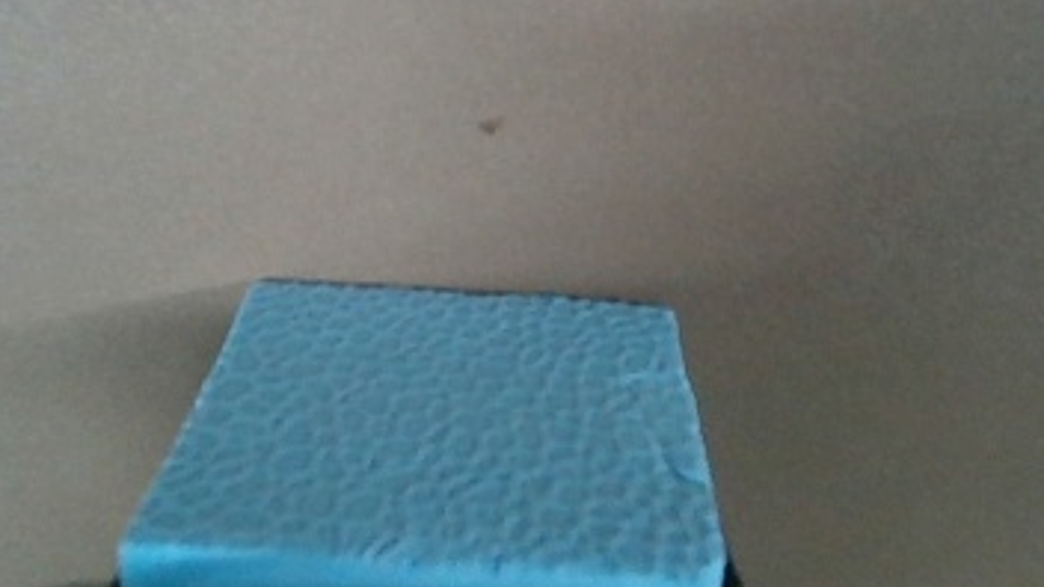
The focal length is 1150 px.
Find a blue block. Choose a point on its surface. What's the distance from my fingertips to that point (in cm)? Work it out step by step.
Where the fingertips would meet: pixel (444, 574), depth ~ 16.4 cm
Blue block: pixel (425, 549), depth ~ 10.9 cm
Ahead = object depth - fingertip depth = 10.9 - 16.4 = -5.5 cm
Right of the fingertips ~ 0.2 cm
Down from the fingertips ~ -2.3 cm
Distance = sqrt(ahead**2 + right**2 + down**2) = sqrt((-5.5)**2 + 0.2**2 + (-2.3)**2) = 6.0 cm
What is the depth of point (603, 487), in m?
0.119
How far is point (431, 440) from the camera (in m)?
0.124
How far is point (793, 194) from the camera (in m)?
0.148
